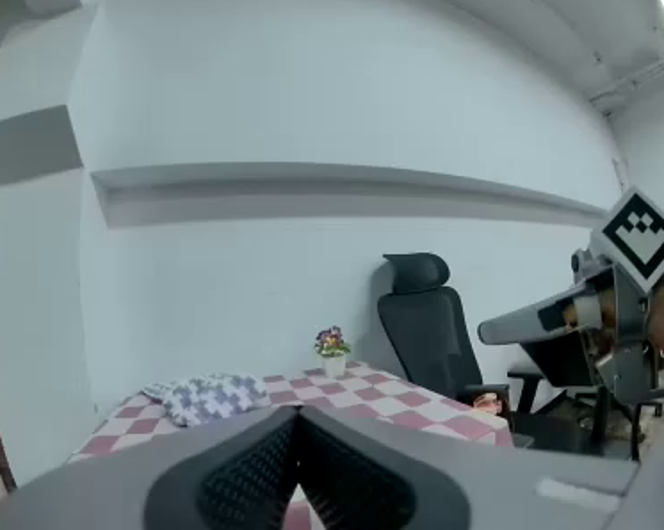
Guess how far point (474, 335) is from the lens.
A: 130 centimetres
B: 195 centimetres
C: 293 centimetres
A
What margin of depth does point (483, 166) have over point (155, 262)?
A: 46 centimetres
B: 85 centimetres
A
In terms of distance to the camera, which is greater: point (241, 292) or point (506, 63)?
A: point (241, 292)
B: point (506, 63)
B
Could you tell me how far apart point (155, 262) and point (456, 262) really are?
A: 133 centimetres
B: 211 centimetres
A
Work out how far point (419, 118) is from the camera's viewpoint.
A: 275 centimetres
B: 116 centimetres
C: 179 centimetres
D: 75 centimetres
B
Distance between point (483, 166) and point (241, 292) please
A: 131 centimetres
B: 71 centimetres
A
So how far away from us is point (456, 262) in this picture?
A: 131 centimetres
B: 246 centimetres
A
Quick check: how far is point (474, 335) from point (419, 118)?
A: 188 centimetres
B: 109 centimetres
C: 324 centimetres
D: 63 centimetres
B
